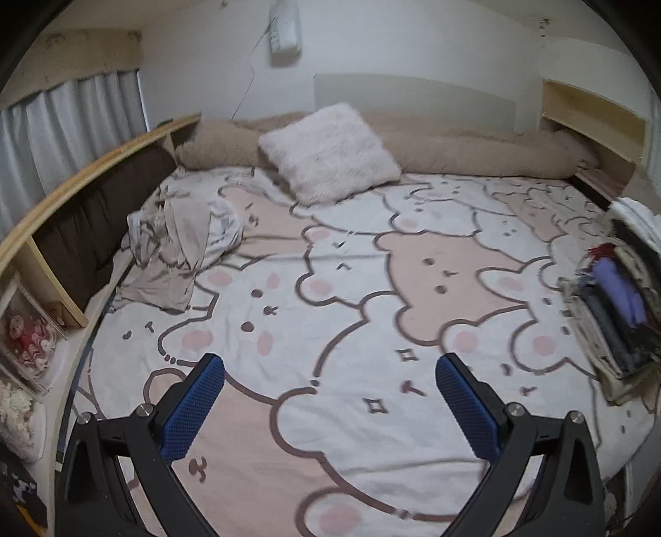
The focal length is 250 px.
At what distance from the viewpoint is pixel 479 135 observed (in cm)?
89.1

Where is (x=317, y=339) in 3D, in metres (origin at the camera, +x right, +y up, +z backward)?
(-0.017, -0.093, -0.416)

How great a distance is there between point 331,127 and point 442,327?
0.71 metres

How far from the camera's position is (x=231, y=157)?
2.595 ft

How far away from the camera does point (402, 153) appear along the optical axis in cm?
85.6

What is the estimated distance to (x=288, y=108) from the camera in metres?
0.97

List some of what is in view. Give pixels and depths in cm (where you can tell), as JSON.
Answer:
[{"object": "bear-print bed cover", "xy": [355, 314], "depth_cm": 44.9}, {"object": "fluffy white pillow", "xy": [331, 153], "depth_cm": 72.5}, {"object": "wooden side shelf", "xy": [83, 182]}]

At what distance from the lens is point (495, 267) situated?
50.4 centimetres

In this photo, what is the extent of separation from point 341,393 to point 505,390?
0.26 metres

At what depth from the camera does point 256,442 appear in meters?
0.28

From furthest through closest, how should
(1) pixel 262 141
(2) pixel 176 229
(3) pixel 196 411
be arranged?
1. (1) pixel 262 141
2. (2) pixel 176 229
3. (3) pixel 196 411

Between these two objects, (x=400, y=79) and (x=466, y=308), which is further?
(x=400, y=79)

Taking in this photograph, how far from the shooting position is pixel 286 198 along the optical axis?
2.566 feet

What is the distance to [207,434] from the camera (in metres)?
0.28

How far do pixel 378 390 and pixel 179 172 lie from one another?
0.95 metres

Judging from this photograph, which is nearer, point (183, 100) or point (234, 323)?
point (234, 323)

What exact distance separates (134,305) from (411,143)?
106.0 cm

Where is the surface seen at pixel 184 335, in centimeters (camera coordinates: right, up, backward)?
(-26.5, -9.7, -41.2)
